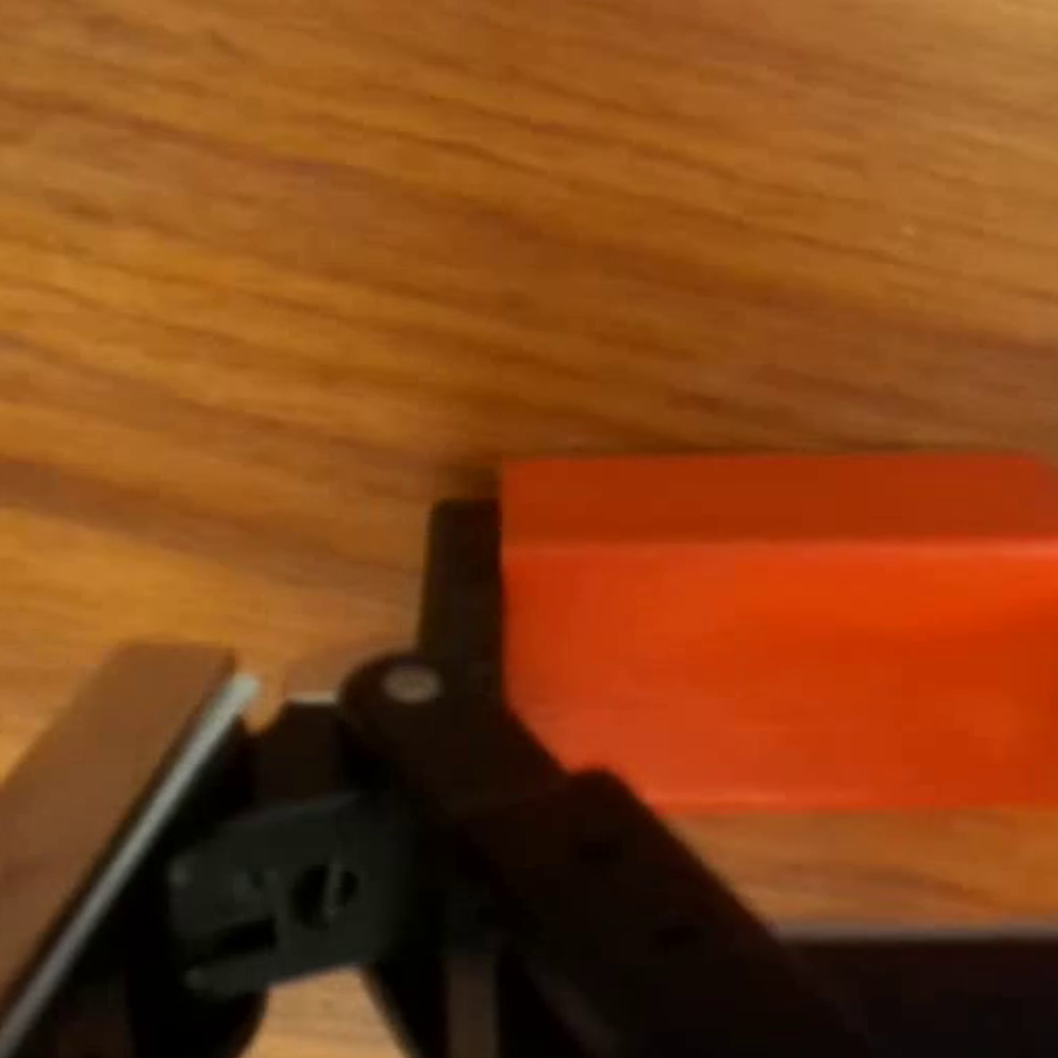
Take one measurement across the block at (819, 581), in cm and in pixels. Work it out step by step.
Real span ~ 3.6 cm
Edges: (817, 456), (824, 810)
Span in pixels = sqrt((824 - 817)**2 + (810 - 456)**2) = 354 px
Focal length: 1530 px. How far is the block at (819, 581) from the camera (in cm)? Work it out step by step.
Depth = focal length * real span / span in pixels = 1530 * 3.6 / 354 = 15.6 cm
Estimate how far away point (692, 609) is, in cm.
14.2
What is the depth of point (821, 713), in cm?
14.5
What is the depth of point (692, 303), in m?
0.164
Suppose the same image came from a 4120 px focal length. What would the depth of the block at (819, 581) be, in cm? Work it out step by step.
Depth = focal length * real span / span in pixels = 4120 * 3.6 / 354 = 41.9 cm
